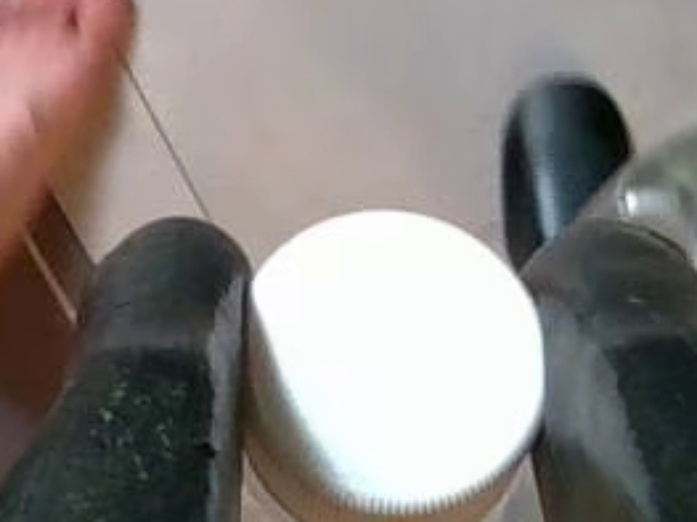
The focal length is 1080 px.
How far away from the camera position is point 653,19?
609mm

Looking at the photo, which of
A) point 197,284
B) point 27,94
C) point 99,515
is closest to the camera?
point 99,515

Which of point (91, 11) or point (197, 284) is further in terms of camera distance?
point (91, 11)

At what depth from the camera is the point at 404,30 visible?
2.034ft

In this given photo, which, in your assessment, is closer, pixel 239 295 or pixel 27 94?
pixel 239 295

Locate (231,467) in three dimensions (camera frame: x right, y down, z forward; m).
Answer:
(-0.008, 0.013, 0.070)

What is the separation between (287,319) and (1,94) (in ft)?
1.696

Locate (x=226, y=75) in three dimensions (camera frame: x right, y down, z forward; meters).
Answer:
(-0.073, -0.110, 0.635)

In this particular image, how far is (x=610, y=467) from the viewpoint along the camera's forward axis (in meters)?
0.072

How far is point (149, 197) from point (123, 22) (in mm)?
103

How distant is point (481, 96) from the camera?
2.032 feet

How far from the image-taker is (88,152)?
63.8 centimetres

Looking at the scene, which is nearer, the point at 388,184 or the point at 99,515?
the point at 99,515

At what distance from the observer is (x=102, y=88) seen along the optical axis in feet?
2.070

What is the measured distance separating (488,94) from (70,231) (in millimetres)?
254

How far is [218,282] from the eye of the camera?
88mm

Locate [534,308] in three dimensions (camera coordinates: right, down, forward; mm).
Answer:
(16, 4, 96)

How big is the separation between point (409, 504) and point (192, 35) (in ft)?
1.896

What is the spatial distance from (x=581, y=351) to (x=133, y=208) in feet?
1.905

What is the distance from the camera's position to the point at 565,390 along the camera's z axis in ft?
0.280

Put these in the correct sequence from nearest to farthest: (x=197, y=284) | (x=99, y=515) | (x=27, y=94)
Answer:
(x=99, y=515), (x=197, y=284), (x=27, y=94)

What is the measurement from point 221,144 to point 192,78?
0.142 feet

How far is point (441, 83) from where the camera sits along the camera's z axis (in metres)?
0.619
